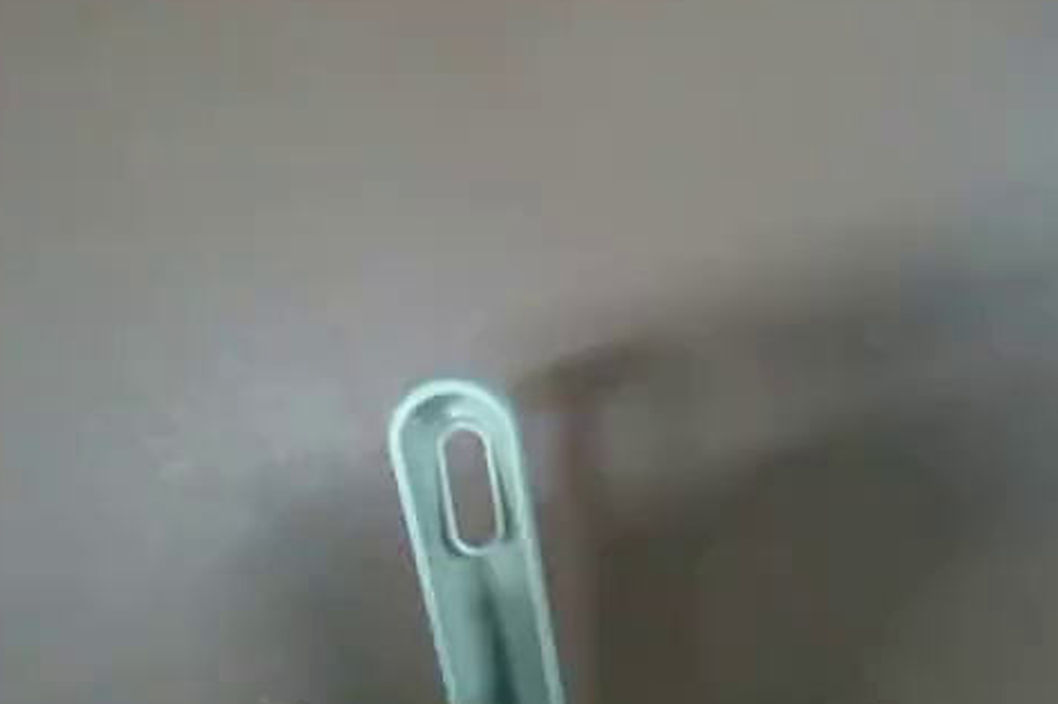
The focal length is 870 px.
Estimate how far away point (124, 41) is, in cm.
28.4
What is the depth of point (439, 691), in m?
0.300
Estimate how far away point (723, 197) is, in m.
0.294
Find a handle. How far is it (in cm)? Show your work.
Pixel: (486, 600)
Edge pixels: (426, 604), (542, 579)
Apparent span = sqrt((542 - 426)^2 + (604 - 579)^2) = 119 px
Actual span: about 3.0 cm
Depth = focal length * actual span / apparent span = 870 * 3.0 / 119 = 21.9 cm
